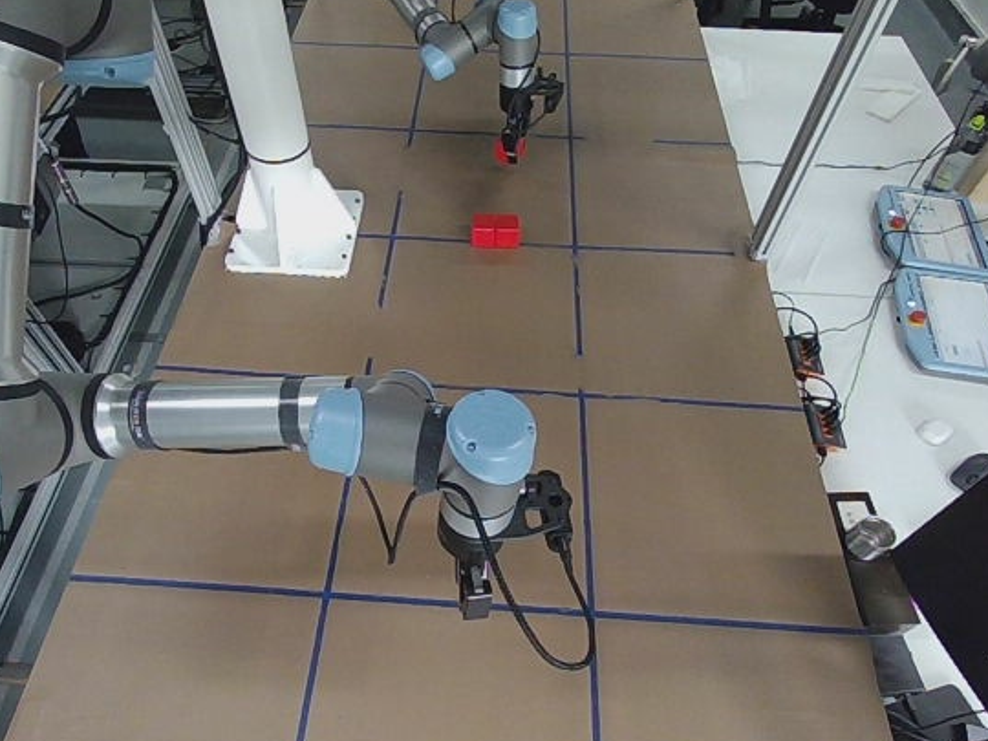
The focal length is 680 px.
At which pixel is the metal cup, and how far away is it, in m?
(868, 540), 1.085 m
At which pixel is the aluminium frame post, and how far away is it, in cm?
(875, 6), 101.9 cm
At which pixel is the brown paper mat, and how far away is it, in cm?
(299, 666), 96.5 cm
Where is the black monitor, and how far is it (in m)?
(974, 569), 0.857 m
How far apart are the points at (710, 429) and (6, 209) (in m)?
1.065
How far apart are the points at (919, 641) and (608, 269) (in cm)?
85.8
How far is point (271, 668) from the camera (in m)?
0.961
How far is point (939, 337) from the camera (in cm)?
142.0
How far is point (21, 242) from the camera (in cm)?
59.3
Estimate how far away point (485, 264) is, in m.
1.440
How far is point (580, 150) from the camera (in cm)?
167.0
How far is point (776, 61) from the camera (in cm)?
210.7
